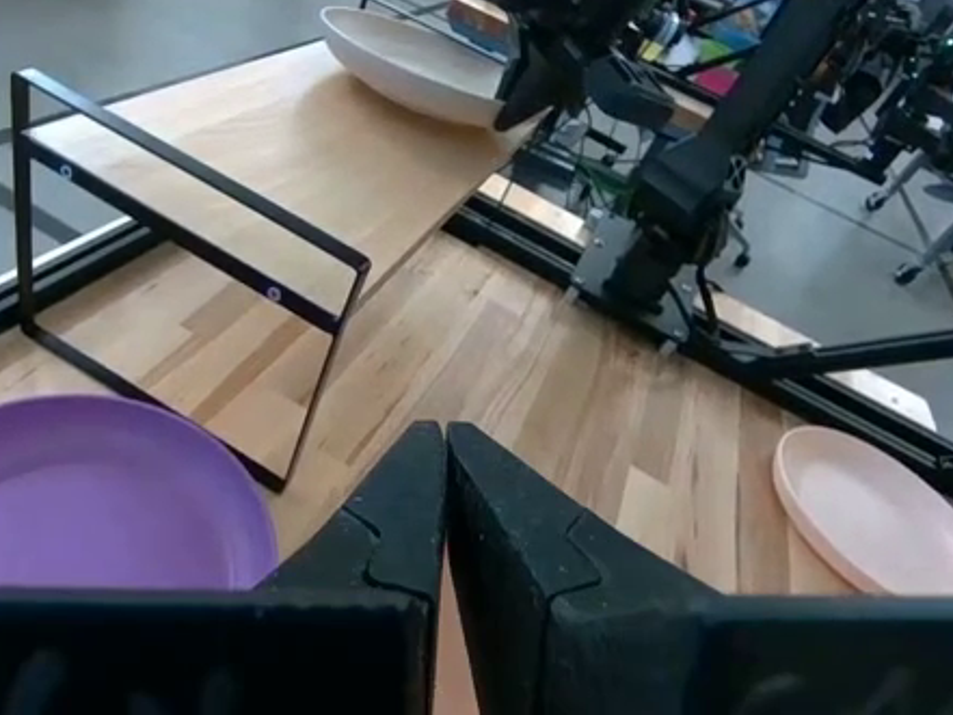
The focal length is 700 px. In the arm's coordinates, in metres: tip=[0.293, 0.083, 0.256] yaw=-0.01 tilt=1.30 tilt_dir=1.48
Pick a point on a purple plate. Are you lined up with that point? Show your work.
Purple plate: pixel (68, 491)
Where the gripper would land if lowered straight down: below the image
Gap right in the image: about -0.112 m
Gap up in the image: about 0.174 m
Image right, in the arm's axes = (cos(yaw), sin(yaw)) = (cos(-0.01), sin(-0.01)) = (1.000, -0.010)
Image up, in the arm's axes = (-sin(yaw), cos(yaw)) = (0.010, 1.000)
Move = gap right * image right + gap up * image up = -0.112 * (1.000, -0.010) + 0.174 * (0.010, 1.000) = (-0.110, 0.175) m
Goal = tip + move = (0.293, 0.083) + (-0.110, 0.175) = (0.183, 0.258) m
Distance to move = sqrt((-0.110)^2 + 0.175^2) = 0.207 m
Lined up (within 0.02 m)? 0.207 >= 0.02, so no
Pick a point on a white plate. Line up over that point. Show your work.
White plate: pixel (428, 85)
Where the gripper would land if lowered straight down: below the image
Gap right in the image: about 0.034 m
Gap up in the image: about 0.406 m
Image right, in the arm's axes = (cos(yaw), sin(yaw)) = (cos(-0.01), sin(-0.01)) = (1.000, -0.010)
Image up, in the arm's axes = (-sin(yaw), cos(yaw)) = (0.010, 1.000)
Move = gap right * image right + gap up * image up = 0.034 * (1.000, -0.010) + 0.406 * (0.010, 1.000) = (0.038, 0.406) m
Goal = tip + move = (0.293, 0.083) + (0.038, 0.406) = (0.331, 0.489) m
Distance to move = sqrt(0.038^2 + 0.406^2) = 0.408 m
Already lined up (within 0.02 m)? 0.408 >= 0.02, so no
